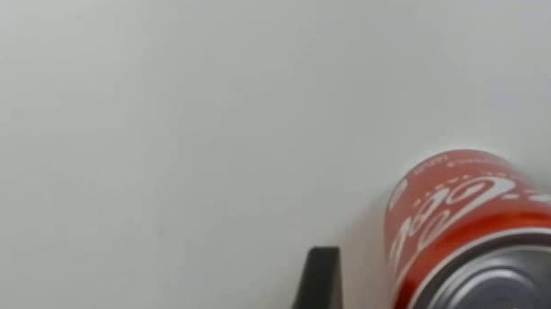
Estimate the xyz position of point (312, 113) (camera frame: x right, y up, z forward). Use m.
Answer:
(0.013, 0.014, 0.233)

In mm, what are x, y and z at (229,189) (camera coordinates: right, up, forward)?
(-16, -13, 241)

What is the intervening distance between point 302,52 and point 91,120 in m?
0.076

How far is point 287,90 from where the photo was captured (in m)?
0.233

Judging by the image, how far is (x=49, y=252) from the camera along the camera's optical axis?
0.252 metres

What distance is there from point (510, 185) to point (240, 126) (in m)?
0.104

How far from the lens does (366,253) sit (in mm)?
239

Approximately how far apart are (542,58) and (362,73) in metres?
0.063

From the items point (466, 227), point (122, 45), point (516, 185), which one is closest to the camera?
point (466, 227)

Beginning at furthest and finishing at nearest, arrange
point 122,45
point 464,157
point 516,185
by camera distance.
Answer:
point 122,45 > point 464,157 > point 516,185

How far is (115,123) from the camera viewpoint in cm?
24.1

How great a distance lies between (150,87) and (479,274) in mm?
143

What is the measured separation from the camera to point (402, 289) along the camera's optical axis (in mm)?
144

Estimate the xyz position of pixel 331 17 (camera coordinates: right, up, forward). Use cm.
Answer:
(1.9, 4.6, 22.7)

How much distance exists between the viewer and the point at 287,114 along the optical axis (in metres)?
0.234

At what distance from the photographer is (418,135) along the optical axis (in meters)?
0.230

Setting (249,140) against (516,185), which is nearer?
(516,185)

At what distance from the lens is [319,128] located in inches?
9.19

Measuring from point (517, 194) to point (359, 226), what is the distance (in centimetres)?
9.2

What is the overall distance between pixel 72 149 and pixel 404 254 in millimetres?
134

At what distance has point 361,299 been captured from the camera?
0.242m

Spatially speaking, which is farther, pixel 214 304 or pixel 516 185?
pixel 214 304

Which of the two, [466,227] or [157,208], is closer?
[466,227]
